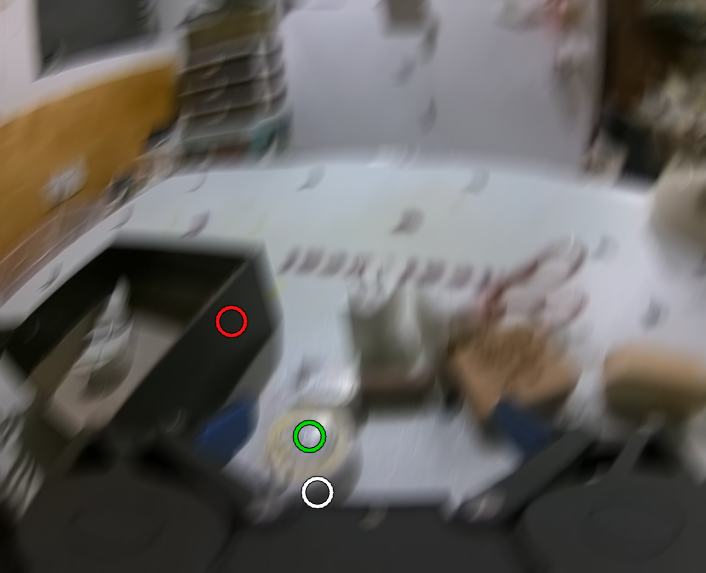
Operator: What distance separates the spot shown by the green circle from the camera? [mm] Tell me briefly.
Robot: About 194 millimetres.
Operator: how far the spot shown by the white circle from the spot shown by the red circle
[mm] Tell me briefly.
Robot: That's roughly 124 millimetres.
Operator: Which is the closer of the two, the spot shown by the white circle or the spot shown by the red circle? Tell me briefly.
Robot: The spot shown by the white circle is nearer the lens.
